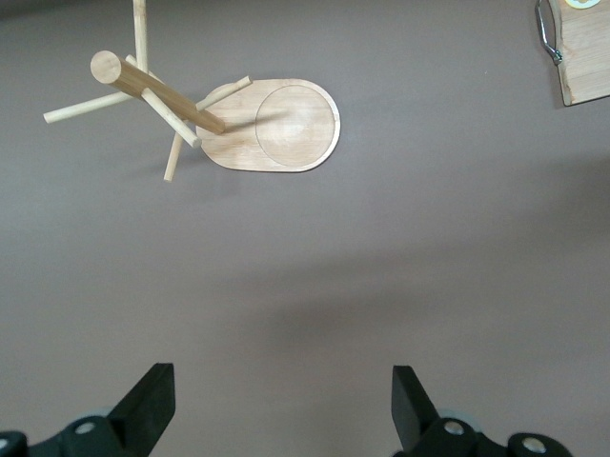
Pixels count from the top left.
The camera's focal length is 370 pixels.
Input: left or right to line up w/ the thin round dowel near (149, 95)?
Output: Left.
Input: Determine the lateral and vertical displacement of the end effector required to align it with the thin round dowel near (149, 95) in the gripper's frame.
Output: Left by 12.6 centimeters, up by 16.6 centimeters.
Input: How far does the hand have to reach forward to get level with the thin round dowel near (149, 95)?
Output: 16.6 centimeters.
